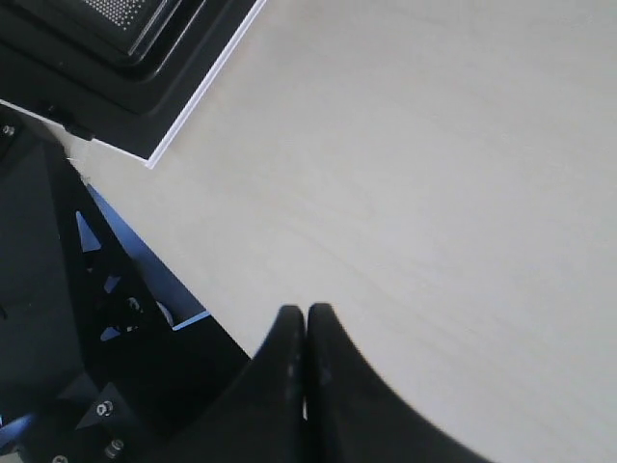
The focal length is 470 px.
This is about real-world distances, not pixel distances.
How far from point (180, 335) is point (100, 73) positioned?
0.307 meters

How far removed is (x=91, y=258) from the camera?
0.472 metres

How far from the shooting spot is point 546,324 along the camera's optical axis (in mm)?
252

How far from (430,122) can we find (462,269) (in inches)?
3.75

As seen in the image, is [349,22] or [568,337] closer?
[568,337]

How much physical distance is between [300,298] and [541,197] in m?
0.158

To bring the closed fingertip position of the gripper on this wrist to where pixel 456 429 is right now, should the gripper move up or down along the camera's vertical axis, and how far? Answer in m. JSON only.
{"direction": "down", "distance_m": 0.086}

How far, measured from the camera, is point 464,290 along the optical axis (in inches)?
10.73

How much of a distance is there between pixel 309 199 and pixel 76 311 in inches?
10.59

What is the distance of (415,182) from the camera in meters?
0.299

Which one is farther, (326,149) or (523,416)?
(326,149)

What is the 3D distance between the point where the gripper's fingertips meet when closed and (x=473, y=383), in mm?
178

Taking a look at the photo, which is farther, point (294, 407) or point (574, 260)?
point (574, 260)

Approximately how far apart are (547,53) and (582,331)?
159mm

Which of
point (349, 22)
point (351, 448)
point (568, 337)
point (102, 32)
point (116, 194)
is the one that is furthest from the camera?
point (116, 194)

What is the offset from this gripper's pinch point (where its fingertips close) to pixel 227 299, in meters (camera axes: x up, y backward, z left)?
(-0.031, -0.217, 0.056)

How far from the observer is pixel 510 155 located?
10.98 inches

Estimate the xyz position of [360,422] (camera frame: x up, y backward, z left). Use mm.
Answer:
(-30, -69, -8)

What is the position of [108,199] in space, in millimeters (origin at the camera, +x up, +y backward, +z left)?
(10, -410, 170)

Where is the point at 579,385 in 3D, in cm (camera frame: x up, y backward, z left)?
(-8.7, -24.0, -13.7)

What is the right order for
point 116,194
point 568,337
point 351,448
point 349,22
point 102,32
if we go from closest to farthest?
point 351,448, point 568,337, point 102,32, point 349,22, point 116,194

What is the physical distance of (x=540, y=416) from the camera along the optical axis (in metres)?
0.244

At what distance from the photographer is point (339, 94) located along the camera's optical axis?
0.335 meters

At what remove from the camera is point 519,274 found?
263mm

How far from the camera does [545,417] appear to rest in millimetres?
243

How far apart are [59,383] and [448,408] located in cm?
37.8

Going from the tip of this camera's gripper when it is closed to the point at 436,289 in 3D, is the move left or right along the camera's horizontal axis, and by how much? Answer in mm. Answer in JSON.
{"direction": "right", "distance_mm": 76}
